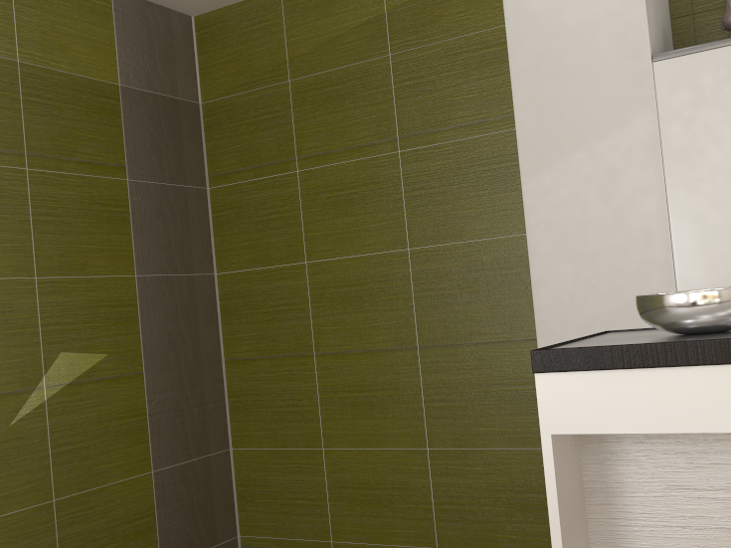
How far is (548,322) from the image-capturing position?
3.42 m

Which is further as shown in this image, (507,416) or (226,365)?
(226,365)

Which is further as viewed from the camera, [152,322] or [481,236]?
[152,322]

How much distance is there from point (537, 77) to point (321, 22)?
1050 millimetres

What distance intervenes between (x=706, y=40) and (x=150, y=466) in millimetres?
2887

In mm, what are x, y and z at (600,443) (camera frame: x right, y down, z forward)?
(579, 417, 2177)

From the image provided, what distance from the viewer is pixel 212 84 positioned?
4.23 metres

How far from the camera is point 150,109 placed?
13.0 ft

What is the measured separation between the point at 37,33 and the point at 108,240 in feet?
2.81

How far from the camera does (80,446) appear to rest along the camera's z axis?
3.42m

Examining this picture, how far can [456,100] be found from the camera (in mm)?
3597

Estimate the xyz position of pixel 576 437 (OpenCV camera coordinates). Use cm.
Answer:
(52, 40, 219)

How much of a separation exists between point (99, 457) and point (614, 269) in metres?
2.13

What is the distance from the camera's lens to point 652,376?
191 centimetres

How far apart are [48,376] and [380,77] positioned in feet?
5.96

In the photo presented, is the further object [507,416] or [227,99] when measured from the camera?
[227,99]

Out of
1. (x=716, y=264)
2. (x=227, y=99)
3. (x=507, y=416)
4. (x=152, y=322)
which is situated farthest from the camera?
(x=227, y=99)

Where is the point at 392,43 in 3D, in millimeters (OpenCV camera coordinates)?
(113, -976, 3738)

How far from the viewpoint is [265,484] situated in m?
4.10

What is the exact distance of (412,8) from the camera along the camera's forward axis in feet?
12.1

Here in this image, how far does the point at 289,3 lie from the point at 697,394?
2796 millimetres

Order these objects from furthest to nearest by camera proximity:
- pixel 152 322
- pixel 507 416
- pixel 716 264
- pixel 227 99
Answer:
pixel 227 99 → pixel 152 322 → pixel 507 416 → pixel 716 264

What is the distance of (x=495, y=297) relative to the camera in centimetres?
352
